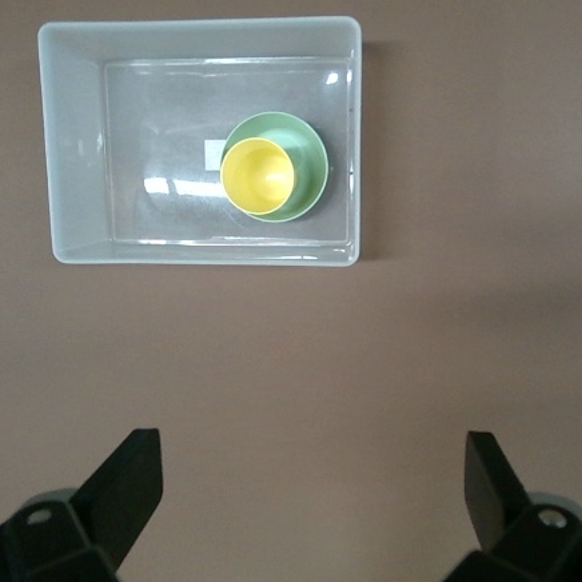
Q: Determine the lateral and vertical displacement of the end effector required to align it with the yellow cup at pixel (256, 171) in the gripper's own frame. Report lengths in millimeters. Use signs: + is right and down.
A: [-84, -129]
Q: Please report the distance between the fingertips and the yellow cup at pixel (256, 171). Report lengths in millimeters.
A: 420
